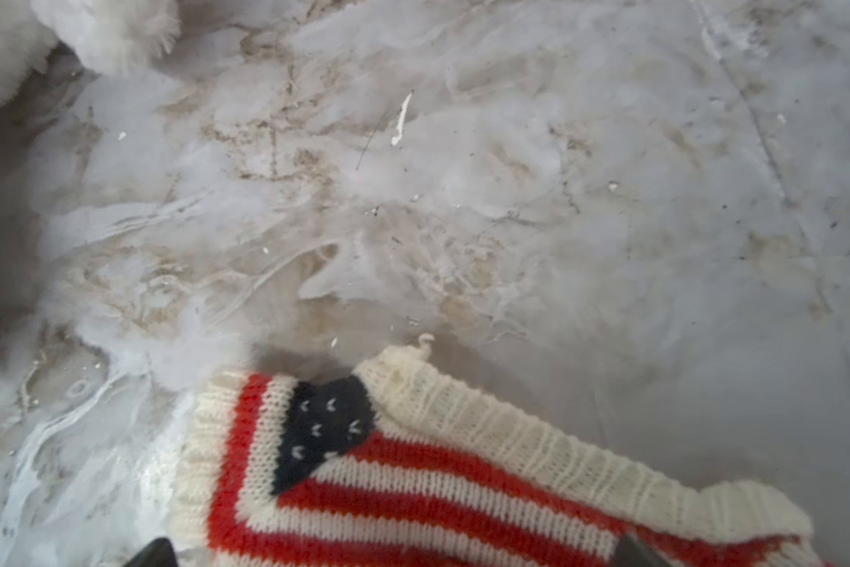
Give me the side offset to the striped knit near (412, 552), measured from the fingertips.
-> 6 mm to the right
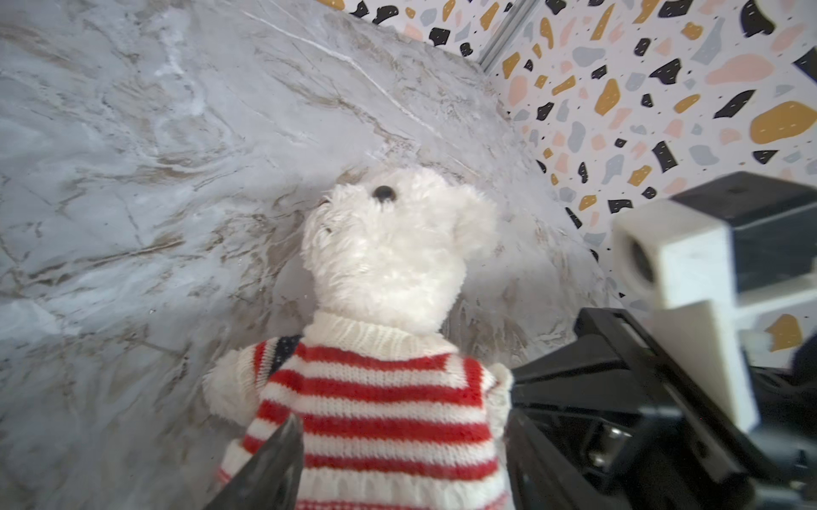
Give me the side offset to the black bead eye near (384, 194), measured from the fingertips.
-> 10 mm to the left
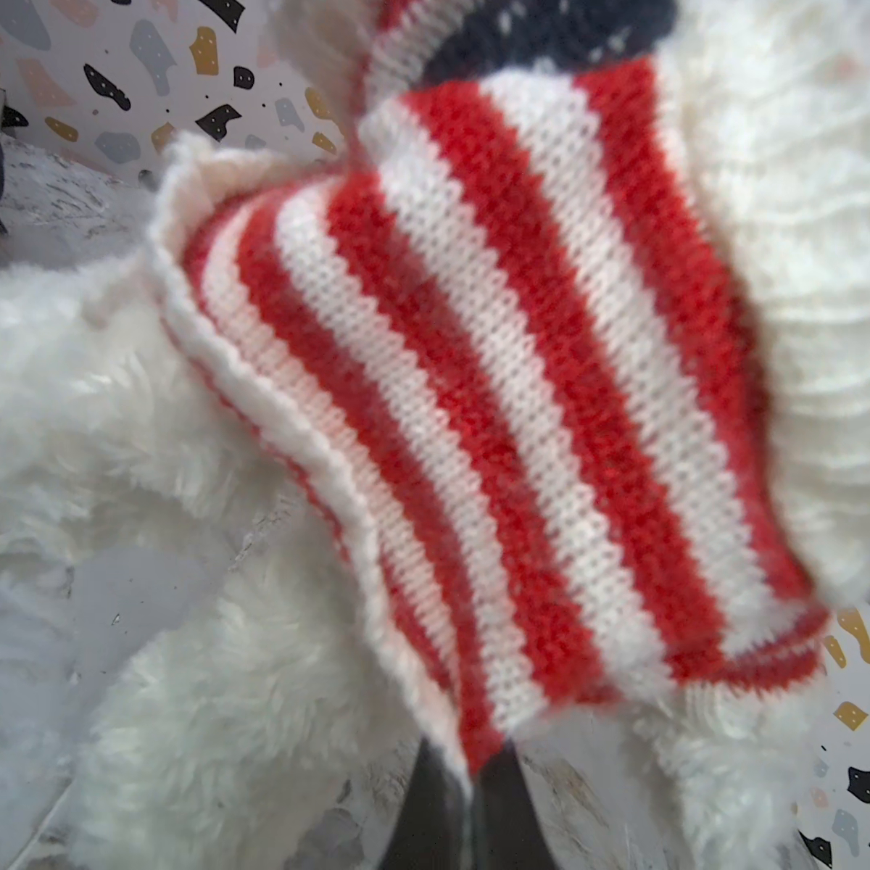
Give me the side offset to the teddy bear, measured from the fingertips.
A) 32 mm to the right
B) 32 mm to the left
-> A)
